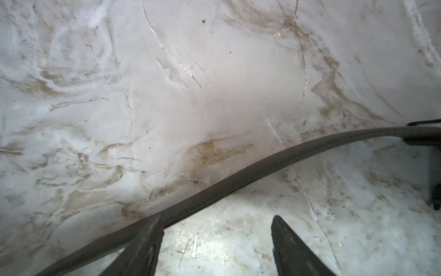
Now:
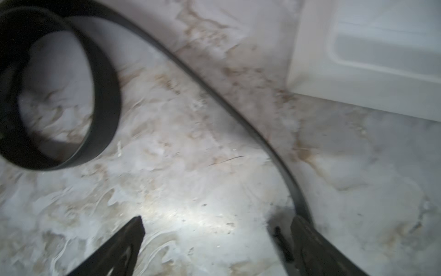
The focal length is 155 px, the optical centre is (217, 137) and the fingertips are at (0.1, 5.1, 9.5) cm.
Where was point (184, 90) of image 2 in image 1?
[305, 188]
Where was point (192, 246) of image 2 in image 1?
out of view
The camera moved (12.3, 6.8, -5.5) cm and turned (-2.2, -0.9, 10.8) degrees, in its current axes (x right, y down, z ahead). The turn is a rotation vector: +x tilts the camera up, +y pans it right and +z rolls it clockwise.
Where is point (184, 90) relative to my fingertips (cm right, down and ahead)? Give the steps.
In image 1: (305, 188)
Lens distortion: small
Without the rotation = (305, 188) rotated by (2.2, 0.9, -10.8) degrees = (315, 164)
Shift in x = 315 − 184 = 131 px
Pixels from centre = 315 − 217 = 98 px
Depth = (focal length × move right − pixels from centre × move ahead) ÷ shift = (155 × 12.3 − 98 × (-5.5)) ÷ 131 = (1906.5 − (-539)) ÷ 131 = 2445.5 ÷ 131 = 18.7 cm
Right of the camera ≈ -4.0 cm
Down from the camera ≈ -5.3 cm
Offset = (right, down, depth) − fingertips = (-4.0, -5.3, 18.7) − (0.1, 5.1, 9.5) = (-4.1, -10.4, 9.2) cm
Between the fingers? no
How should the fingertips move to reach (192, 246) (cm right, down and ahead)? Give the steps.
In image 1: out of view, so can't triangulate
Depth by eye ≈ 18.6 cm
Right of the camera ≈ -2.9 cm
Down from the camera ≈ 12.3 cm
Offset = (right, down, depth) − fingertips = (-2.9, 12.3, 18.6) − (0.1, 5.1, 9.5) = (-3.0, 7.2, 9.1) cm
Between the fingers? no
